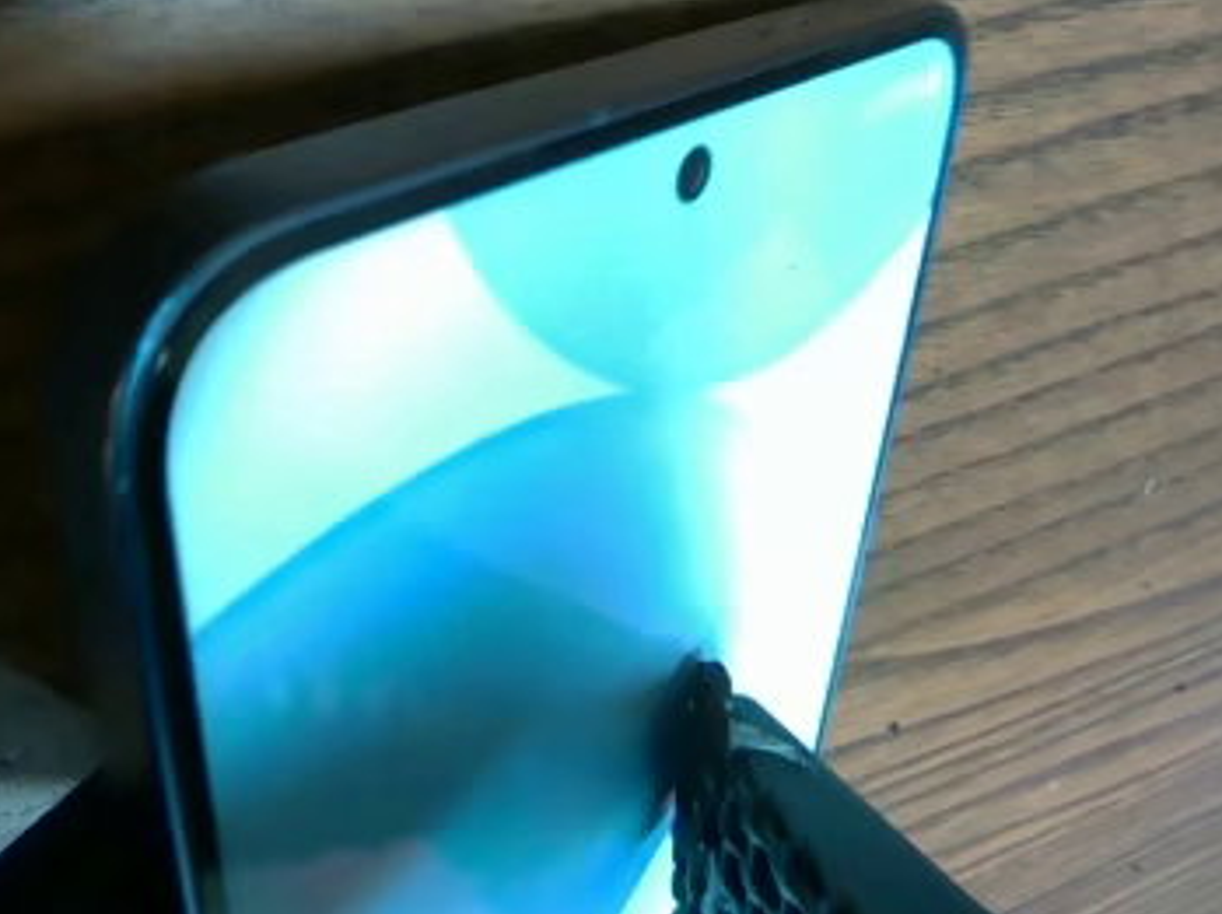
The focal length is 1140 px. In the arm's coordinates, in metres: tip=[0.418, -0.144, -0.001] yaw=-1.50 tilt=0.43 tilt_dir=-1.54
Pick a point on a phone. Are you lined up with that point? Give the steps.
Phone: pixel (484, 369)
Spot straight below the gripper: (465, 743)
Gap right in the image ≈ -0.001 m
Gap up in the image ≈ 0.039 m
Image right, in the arm's axes = (cos(yaw), sin(yaw)) = (cos(-1.50), sin(-1.50)) = (0.071, -0.997)
Image up, in the arm's axes = (-sin(yaw), cos(yaw)) = (0.997, 0.071)
Move = gap right · image right + gap up · image up = -0.001 · (0.071, -0.997) + 0.039 · (0.997, 0.071) = (0.039, 0.004) m
New position = tip + move = (0.418, -0.144) + (0.039, 0.004) = (0.457, -0.140) m
Distance to move = √(0.039² + 0.004²) = 0.039 m
Lined up (within 0.02 m)? 0.039 ≥ 0.02, so no
